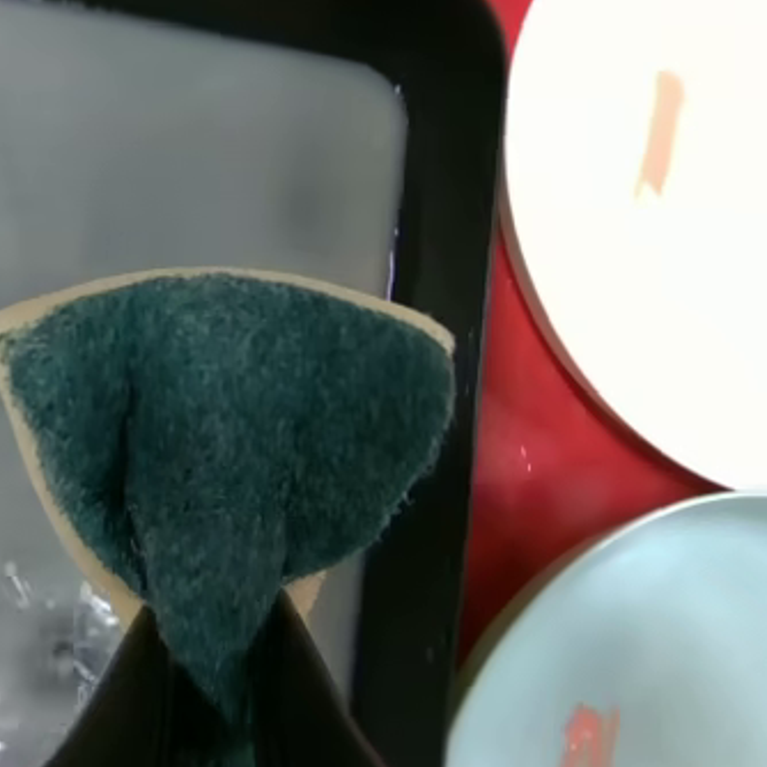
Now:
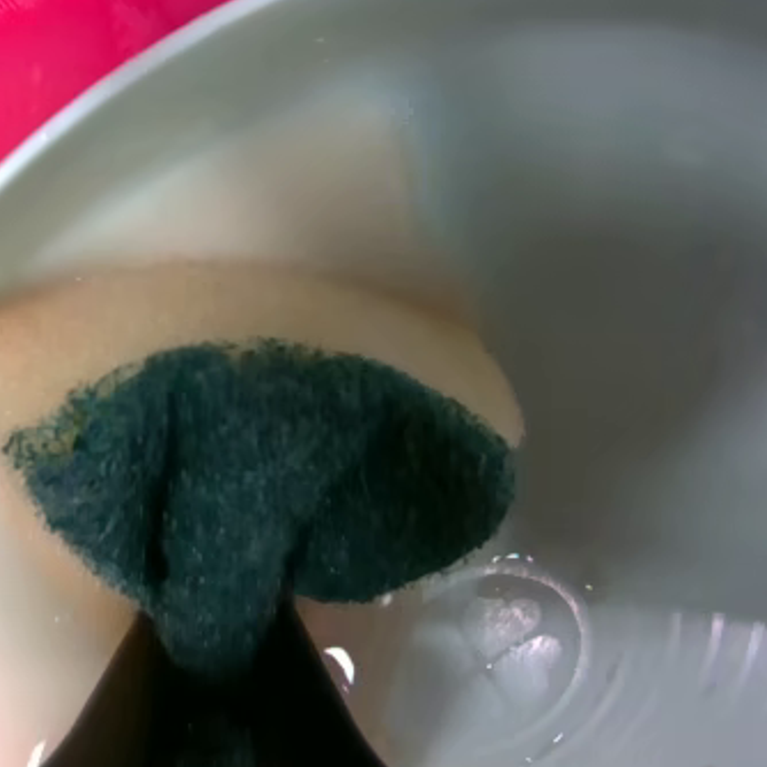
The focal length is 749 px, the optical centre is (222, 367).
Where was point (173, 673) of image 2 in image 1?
on the gripper
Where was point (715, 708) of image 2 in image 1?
out of view
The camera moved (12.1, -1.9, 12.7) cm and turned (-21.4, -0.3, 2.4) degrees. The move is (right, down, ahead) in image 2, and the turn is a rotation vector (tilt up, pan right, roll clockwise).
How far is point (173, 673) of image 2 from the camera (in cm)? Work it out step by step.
Match in image 1: it moves with the camera, so can't triangulate
Depth by eye ≈ 7.9 cm
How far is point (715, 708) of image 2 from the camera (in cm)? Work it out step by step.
Match in image 1: out of view, so can't triangulate
Depth by eye ≈ 11.6 cm
